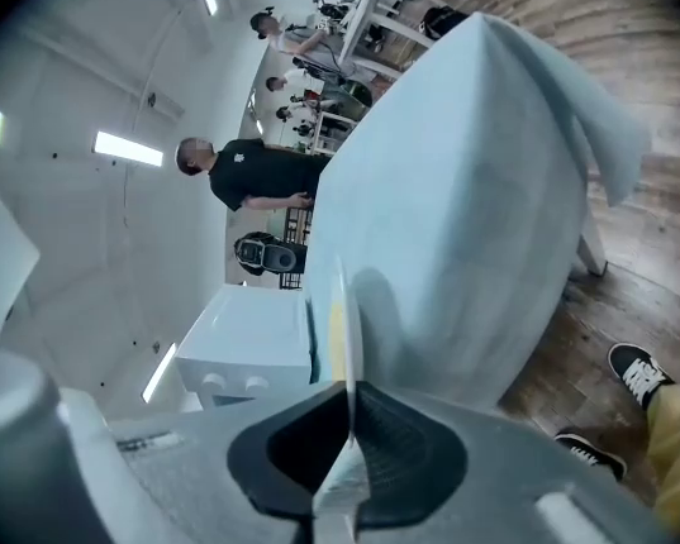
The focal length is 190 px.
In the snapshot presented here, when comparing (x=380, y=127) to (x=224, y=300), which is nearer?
(x=380, y=127)

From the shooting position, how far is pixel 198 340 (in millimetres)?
293

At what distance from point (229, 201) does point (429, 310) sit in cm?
145.5

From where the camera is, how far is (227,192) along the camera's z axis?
3.839 ft

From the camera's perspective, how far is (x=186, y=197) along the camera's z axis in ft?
9.876

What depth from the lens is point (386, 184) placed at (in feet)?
0.480

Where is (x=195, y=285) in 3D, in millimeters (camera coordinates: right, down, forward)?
(-3024, 234, 3514)

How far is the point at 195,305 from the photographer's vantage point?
142.30 inches

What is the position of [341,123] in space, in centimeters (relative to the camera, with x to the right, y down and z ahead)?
(-1.7, -294.3, 329.3)

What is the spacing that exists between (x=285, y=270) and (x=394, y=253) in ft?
7.446

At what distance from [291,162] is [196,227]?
3.183m

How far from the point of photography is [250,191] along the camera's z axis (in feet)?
3.932

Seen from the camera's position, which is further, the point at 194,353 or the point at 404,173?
the point at 194,353

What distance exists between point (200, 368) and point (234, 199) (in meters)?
1.238

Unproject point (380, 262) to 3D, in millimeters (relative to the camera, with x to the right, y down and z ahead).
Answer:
(31, -8, 146)

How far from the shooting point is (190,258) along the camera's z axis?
335.1cm

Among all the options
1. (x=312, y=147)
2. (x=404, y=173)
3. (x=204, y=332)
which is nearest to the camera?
(x=404, y=173)

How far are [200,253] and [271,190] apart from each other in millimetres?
3176

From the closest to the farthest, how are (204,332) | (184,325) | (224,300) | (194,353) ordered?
(194,353)
(204,332)
(224,300)
(184,325)

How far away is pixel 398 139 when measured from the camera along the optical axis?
0.430 ft

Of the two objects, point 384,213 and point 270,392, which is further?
point 270,392

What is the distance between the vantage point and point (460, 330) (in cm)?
9.1

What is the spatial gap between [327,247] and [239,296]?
28.1 centimetres
